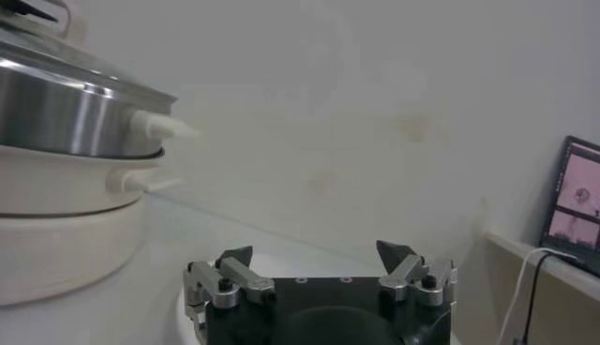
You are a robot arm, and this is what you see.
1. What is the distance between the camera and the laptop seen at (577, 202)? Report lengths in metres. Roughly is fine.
It's roughly 0.68 metres from the lens.
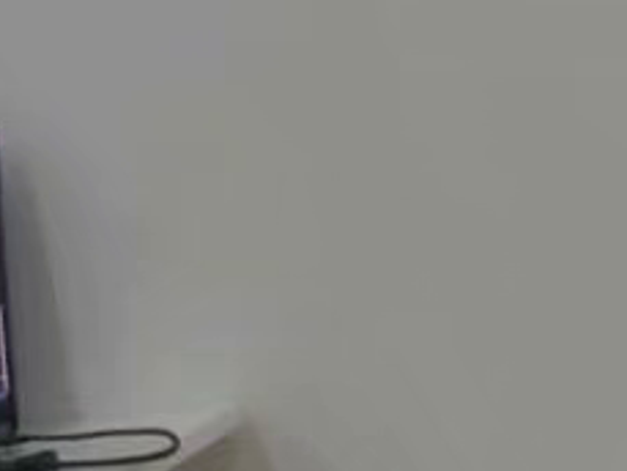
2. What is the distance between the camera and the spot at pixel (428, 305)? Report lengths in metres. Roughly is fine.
It's roughly 0.68 metres from the lens.
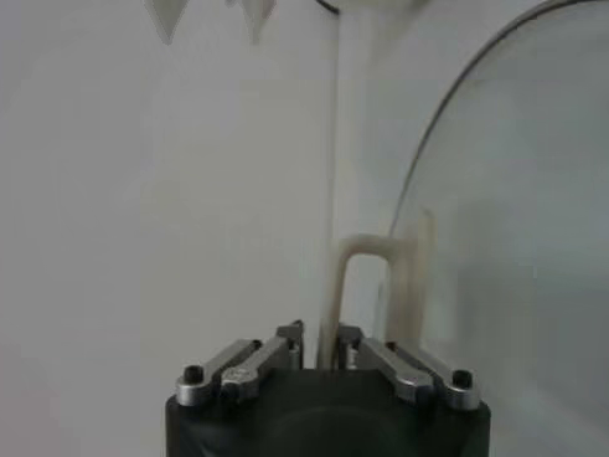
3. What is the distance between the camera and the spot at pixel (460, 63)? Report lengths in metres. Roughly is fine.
It's roughly 0.26 metres from the lens.
